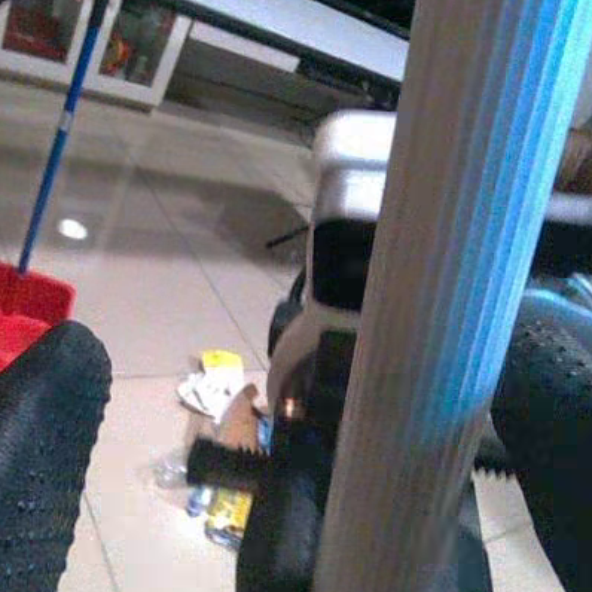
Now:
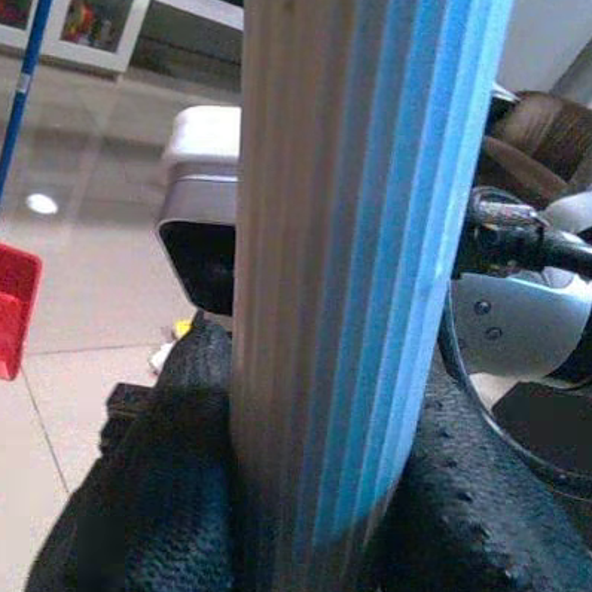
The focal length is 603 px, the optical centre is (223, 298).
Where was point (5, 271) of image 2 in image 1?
[38, 299]
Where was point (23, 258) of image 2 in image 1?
[56, 286]
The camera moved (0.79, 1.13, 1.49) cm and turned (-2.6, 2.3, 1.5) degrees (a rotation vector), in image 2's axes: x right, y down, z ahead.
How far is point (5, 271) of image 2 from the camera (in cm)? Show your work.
Match in image 1: (38, 299)
Lens distortion: small
With the camera's turn undone = (38, 299) rotated by (2.6, -2.3, -1.5) degrees = (11, 277)
Disparity in x = 11 − 5 = 6 px, too small to triangulate
Depth by eye ≈ 118.7 cm
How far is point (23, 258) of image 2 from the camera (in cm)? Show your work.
Match in image 1: (56, 286)
Lens distortion: small
With the camera's turn undone = (56, 286) rotated by (2.6, -2.3, -1.5) degrees = (29, 263)
Disparity in x = 29 − 23 = 6 px, too small to triangulate
Depth by eye ≈ 118.3 cm
